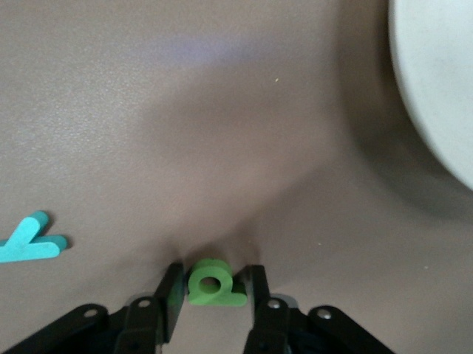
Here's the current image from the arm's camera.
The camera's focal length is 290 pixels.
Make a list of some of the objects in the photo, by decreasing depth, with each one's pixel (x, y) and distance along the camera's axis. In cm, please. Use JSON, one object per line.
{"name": "turquoise plastic letter", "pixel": [25, 243], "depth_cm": 13.8}
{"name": "white round plate", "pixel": [431, 40], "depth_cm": 12.9}

